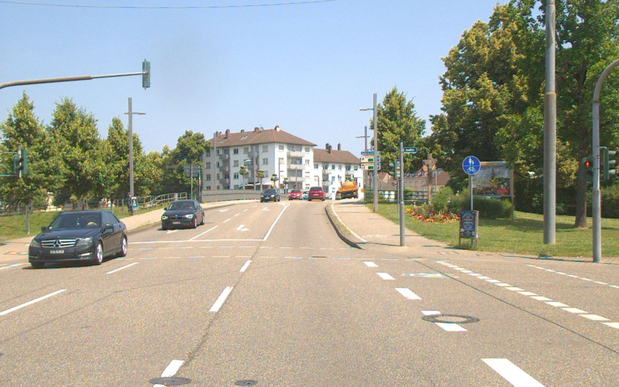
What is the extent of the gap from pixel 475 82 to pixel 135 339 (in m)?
54.3

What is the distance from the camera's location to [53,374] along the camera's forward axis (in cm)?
656

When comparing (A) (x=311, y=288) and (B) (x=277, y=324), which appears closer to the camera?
(B) (x=277, y=324)

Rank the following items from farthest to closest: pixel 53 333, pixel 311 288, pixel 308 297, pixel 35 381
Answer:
pixel 311 288 > pixel 308 297 > pixel 53 333 > pixel 35 381

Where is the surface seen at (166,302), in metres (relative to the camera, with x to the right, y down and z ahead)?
(-2.31, 1.68, 11.33)

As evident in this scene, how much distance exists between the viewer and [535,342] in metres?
8.07

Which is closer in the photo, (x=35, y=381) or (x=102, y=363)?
(x=35, y=381)

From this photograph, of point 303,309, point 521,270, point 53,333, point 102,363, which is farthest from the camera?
point 521,270

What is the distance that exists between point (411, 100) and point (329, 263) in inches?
1683

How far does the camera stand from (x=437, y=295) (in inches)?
487

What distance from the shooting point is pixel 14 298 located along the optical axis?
483 inches

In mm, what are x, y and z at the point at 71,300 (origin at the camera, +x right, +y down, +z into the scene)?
(-3982, 1710, 11702)

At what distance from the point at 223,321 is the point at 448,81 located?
52453 millimetres

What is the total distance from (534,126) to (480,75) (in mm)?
19267

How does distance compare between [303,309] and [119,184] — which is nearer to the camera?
[303,309]

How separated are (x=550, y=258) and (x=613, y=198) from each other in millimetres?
38842

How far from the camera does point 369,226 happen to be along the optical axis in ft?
115

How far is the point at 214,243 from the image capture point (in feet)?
88.5

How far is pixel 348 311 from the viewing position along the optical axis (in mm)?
10490

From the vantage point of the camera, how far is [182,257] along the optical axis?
20992mm

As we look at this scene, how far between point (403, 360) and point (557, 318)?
361cm

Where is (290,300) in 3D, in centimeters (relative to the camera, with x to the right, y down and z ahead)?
(-32, 169, 1155)

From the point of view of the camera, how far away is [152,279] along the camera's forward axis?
14.9m
